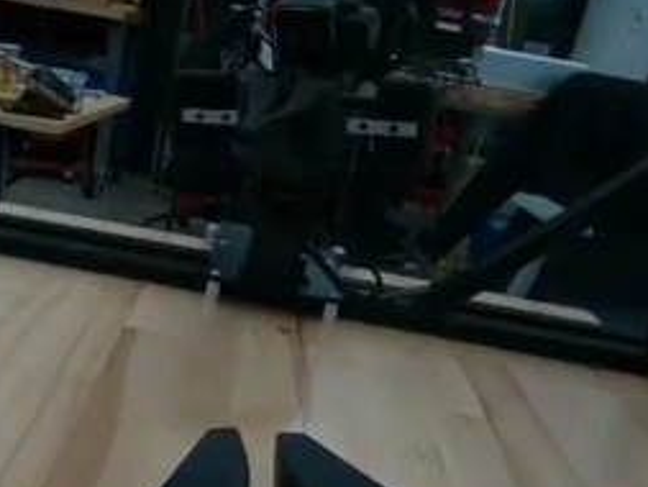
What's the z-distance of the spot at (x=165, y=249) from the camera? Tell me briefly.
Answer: It's 80.5 cm away.
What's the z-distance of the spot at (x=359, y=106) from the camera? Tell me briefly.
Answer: It's 59.6 cm away.
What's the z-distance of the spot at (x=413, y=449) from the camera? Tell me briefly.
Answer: It's 54.6 cm away.
